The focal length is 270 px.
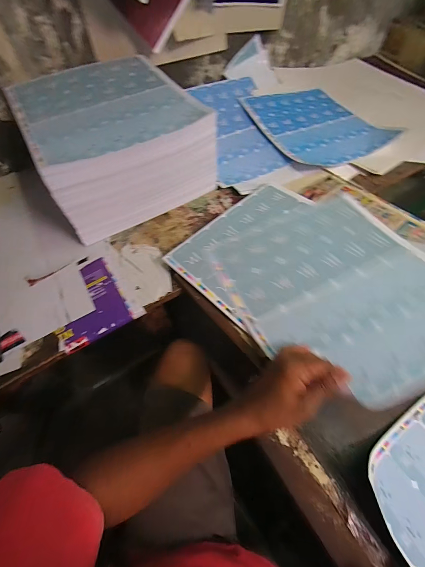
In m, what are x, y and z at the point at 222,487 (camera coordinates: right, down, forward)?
(0.017, 0.357, 0.480)

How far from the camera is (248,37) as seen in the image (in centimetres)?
87.7

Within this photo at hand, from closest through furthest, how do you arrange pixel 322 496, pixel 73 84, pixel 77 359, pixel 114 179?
pixel 322 496, pixel 114 179, pixel 73 84, pixel 77 359

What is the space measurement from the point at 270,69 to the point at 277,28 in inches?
4.27

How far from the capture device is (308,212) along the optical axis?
2.022ft

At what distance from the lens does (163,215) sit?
69.0 centimetres

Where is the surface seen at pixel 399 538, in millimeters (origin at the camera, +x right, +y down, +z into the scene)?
(272, 370, 399)

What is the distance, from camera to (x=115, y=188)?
1.858 ft

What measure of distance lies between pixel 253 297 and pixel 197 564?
0.404 metres

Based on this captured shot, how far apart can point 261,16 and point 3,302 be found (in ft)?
3.502

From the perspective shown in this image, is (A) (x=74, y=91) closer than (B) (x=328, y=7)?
Yes

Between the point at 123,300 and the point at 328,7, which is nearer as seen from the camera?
the point at 123,300

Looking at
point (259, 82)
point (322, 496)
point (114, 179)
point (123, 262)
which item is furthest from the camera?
point (259, 82)

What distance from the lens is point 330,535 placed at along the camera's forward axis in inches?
16.60

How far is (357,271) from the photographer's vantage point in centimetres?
50.6

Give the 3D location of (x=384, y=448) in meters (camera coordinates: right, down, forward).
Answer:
(0.298, 0.287, 0.477)

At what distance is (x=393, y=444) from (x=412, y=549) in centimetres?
13.6

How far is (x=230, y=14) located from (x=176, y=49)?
0.202m

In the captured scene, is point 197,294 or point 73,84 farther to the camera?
point 73,84

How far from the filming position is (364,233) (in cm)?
55.2

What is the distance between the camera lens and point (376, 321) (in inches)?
17.41

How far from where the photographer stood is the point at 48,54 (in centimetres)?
66.0

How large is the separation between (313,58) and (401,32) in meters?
0.380
